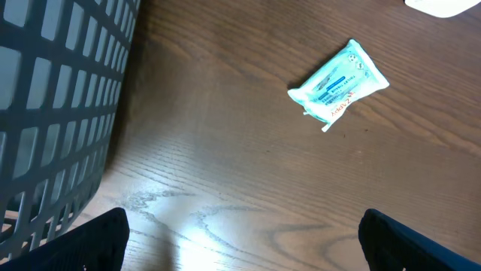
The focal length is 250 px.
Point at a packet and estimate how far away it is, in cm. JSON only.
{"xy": [349, 78], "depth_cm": 34.1}
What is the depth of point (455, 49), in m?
0.404
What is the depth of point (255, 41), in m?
0.344
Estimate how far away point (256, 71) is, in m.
0.349
